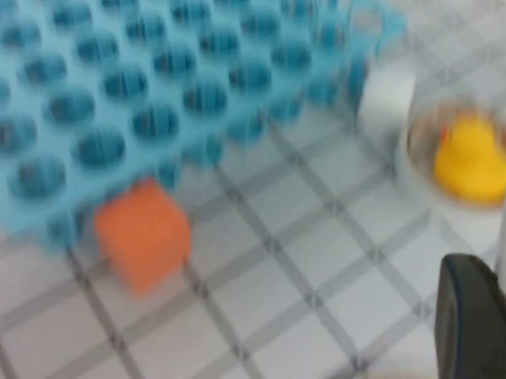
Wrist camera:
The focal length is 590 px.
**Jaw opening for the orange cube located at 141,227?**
4.4 centimeters

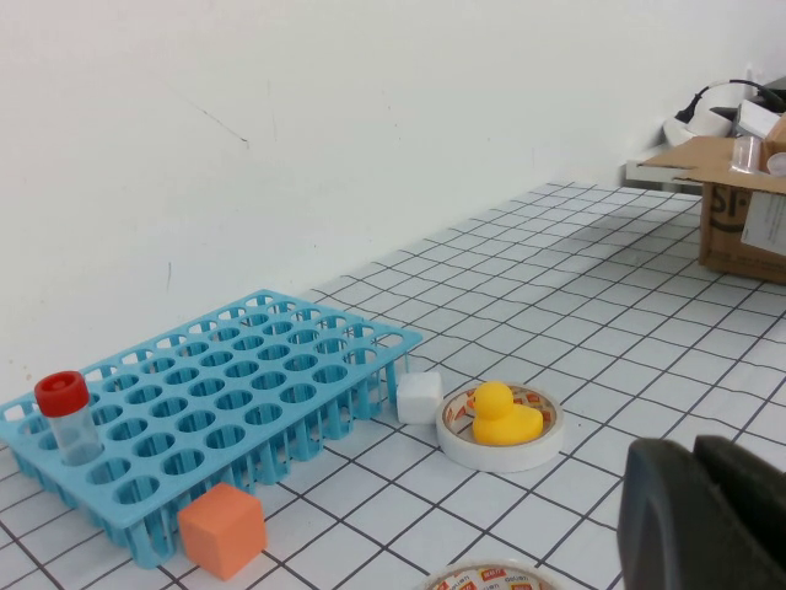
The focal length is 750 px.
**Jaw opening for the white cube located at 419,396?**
3.5 centimeters

